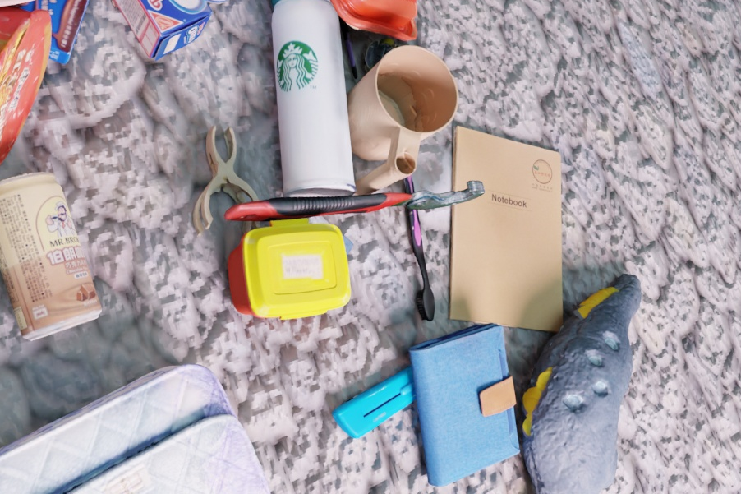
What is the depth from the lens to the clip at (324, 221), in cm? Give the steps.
Edge pixels: (309, 217), (350, 253)
Physical span across the view ≈ 5.1 cm
Span in pixels = √((350 − 309)² + (253 − 217)²) = 55 px
Focal length ≈ 750 px
Distance = focal length × physical span ÷ span in pixels = 750 × 5.1 ÷ 55 = 69.5 cm
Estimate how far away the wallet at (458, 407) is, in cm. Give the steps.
Edge pixels: (453, 333), (473, 474)
Physical span across the view ≈ 13.5 cm
Span in pixels = √((473 − 453)² + (474 − 333)²) = 142 px
Distance = focal length × physical span ÷ span in pixels = 750 × 13.5 ÷ 142 = 71.3 cm
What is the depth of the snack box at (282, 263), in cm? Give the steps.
Edge pixels: (228, 268), (349, 269)
Physical span across the view ≈ 10.3 cm
Span in pixels = √((349 − 228)² + (269 − 268)²) = 121 px
Distance = focal length × physical span ÷ span in pixels = 750 × 10.3 ÷ 121 = 63.8 cm
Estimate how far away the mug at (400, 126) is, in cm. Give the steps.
Edge pixels: (448, 68), (356, 192)
Physical span across the view ≈ 14.5 cm
Span in pixels = √((448 − 356)² + (192 − 68)²) = 154 px
Distance = focal length × physical span ÷ span in pixels = 750 × 14.5 ÷ 154 = 70.6 cm
